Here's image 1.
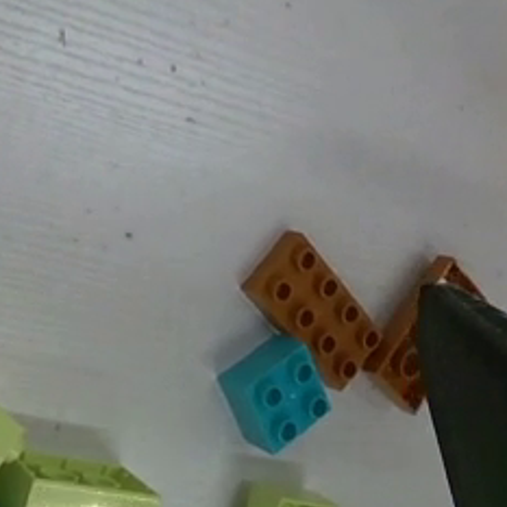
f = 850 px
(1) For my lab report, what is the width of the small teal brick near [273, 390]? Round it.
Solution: 4 cm
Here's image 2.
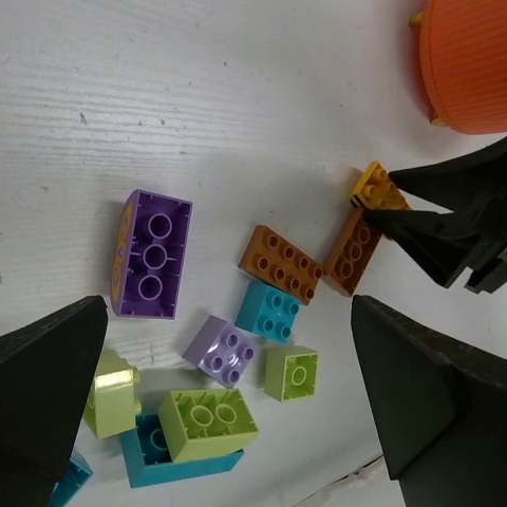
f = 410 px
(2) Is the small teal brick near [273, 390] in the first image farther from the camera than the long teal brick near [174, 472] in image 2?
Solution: yes
